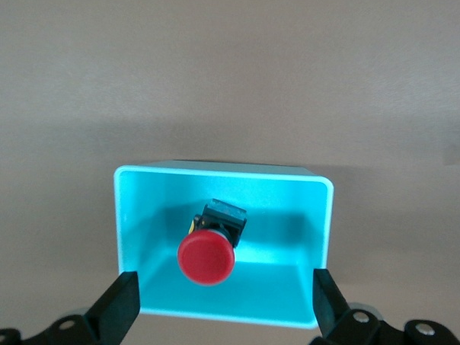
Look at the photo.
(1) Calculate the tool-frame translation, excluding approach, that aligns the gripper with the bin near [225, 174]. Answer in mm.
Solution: 4 millimeters left, then 53 millimeters up
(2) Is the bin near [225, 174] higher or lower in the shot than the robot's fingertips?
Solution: Higher
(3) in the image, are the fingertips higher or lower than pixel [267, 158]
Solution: Lower
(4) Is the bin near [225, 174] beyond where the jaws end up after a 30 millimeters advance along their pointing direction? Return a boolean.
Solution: True
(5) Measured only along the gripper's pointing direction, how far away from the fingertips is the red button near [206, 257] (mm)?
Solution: Approximately 32 millimeters
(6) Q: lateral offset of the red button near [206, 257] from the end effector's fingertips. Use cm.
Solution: 1.6 centimeters left
